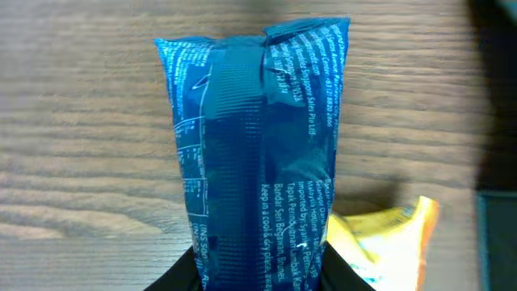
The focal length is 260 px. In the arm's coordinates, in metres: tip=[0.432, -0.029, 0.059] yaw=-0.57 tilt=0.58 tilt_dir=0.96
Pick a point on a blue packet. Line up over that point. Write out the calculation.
Blue packet: at (258, 162)
Where the gripper would land: (258, 238)
Error right in the image ≈ 0.000 m
Error up in the image ≈ 0.026 m
Image right, in the arm's axes = (cos(yaw), sin(yaw)) = (cos(-0.57), sin(-0.57)) = (0.842, -0.540)
Image up, in the arm's axes = (-sin(yaw), cos(yaw)) = (0.540, 0.842)
Move = error right × image right + error up × image up = 0.000 × (0.842, -0.540) + 0.026 × (0.540, 0.842) = (0.014, 0.022) m
Goal = tip + move = (0.432, -0.029) + (0.014, 0.022) = (0.446, -0.007) m
Length of the move = √(0.014² + 0.022²) = 0.026 m
Lined up to begin with (within 0.02 m)? 0.026 ≥ 0.02, so no
